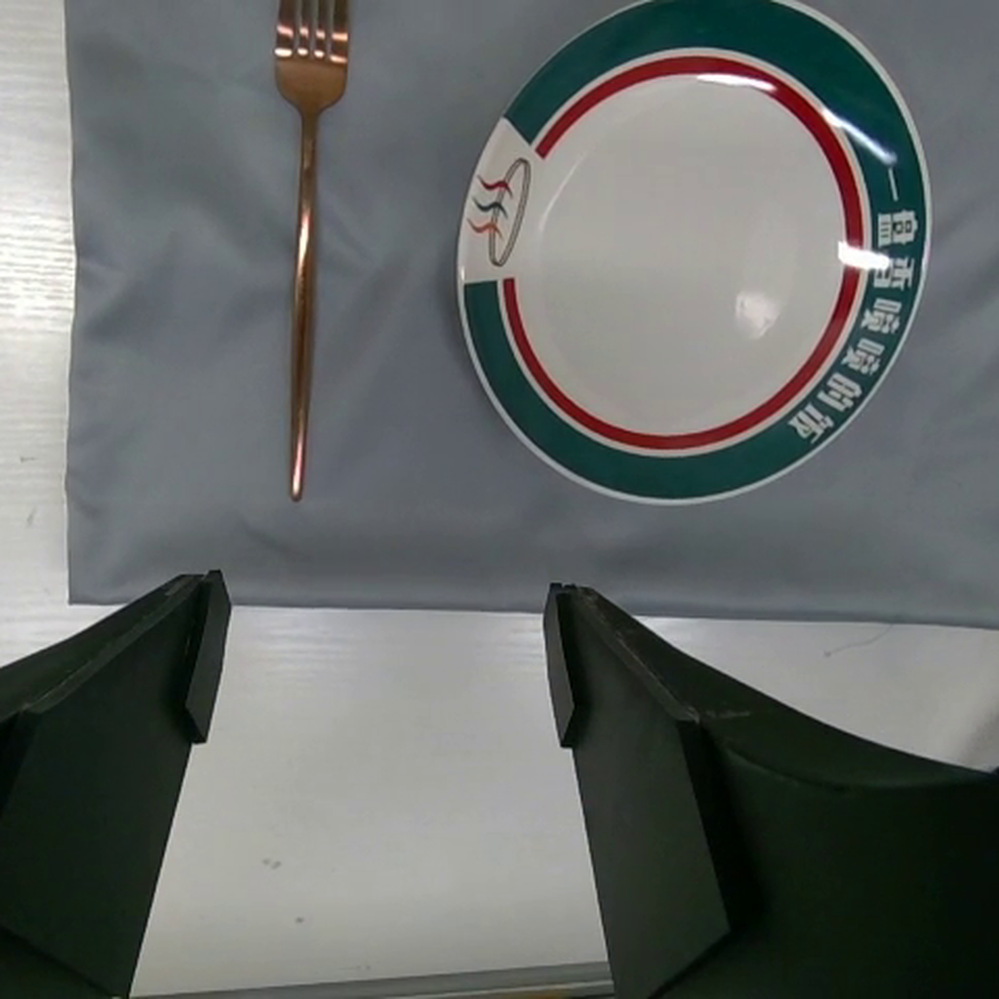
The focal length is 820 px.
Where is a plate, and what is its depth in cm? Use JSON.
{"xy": [692, 240], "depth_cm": 34.2}
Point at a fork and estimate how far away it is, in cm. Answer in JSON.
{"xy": [304, 250], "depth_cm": 32.5}
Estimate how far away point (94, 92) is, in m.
0.301
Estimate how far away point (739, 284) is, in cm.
35.0
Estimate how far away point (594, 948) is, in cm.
46.5
